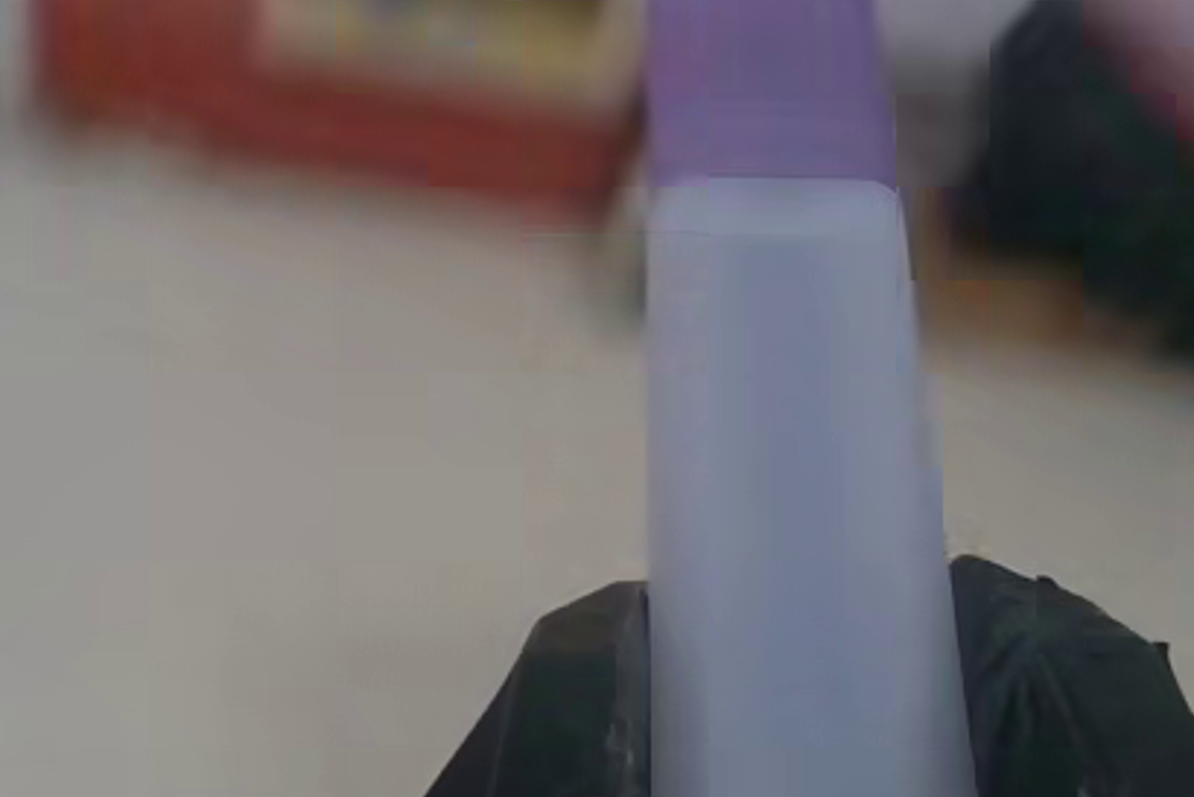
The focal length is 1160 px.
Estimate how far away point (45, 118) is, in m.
0.374
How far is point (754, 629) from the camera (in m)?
0.087
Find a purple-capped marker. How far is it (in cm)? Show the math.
Location: (783, 547)
Opposite edges: (648, 517), (940, 514)
Apparent span = √((940 − 648)² + (517 − 514)²) = 292 px
True span ≈ 2.4 cm
Distance = focal length × true span / apparent span = 1160 × 2.4 / 292 = 9.5 cm
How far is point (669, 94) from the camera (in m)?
0.113
